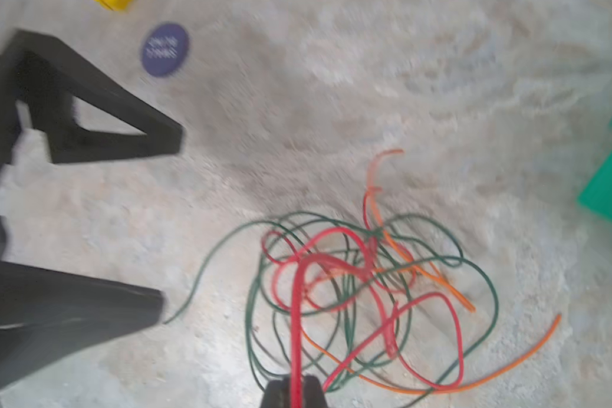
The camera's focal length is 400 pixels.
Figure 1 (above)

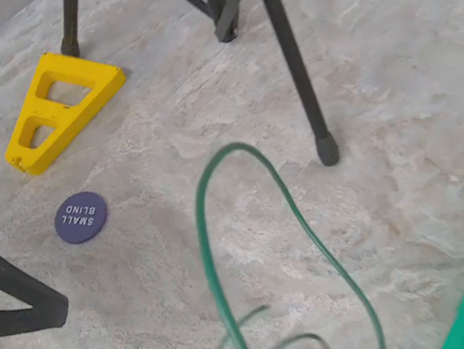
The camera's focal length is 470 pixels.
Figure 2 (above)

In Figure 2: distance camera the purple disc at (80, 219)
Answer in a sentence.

Along the camera's viewing axis, the purple disc at (80, 219) is 17.3 inches out.

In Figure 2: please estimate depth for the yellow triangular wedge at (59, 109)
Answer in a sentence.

From the lens, the yellow triangular wedge at (59, 109) is about 19.0 inches away.

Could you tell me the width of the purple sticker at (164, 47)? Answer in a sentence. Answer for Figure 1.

To fit around the purple sticker at (164, 47), the fingers should spread 2.0 inches.

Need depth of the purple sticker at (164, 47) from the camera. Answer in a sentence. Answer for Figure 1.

The purple sticker at (164, 47) lies at roughly 14.3 inches from the camera.

